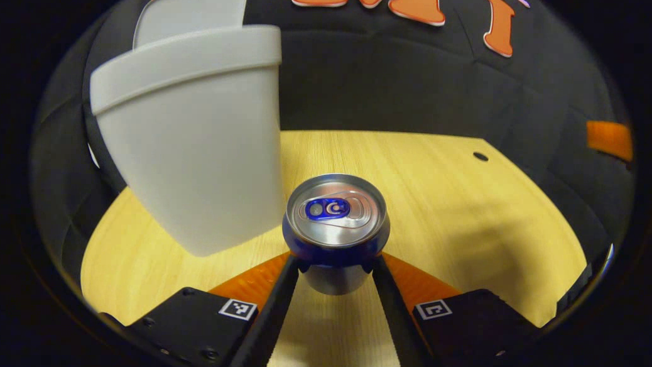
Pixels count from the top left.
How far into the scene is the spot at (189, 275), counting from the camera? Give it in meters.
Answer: I'd estimate 0.222 m.
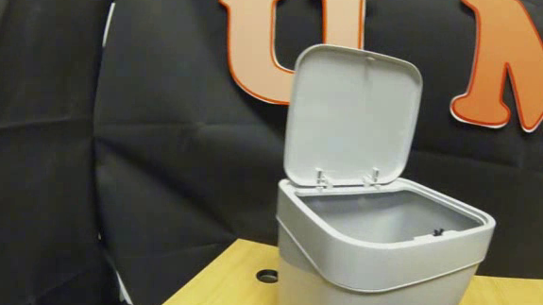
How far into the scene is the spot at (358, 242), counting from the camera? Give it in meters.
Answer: I'd estimate 0.234 m.
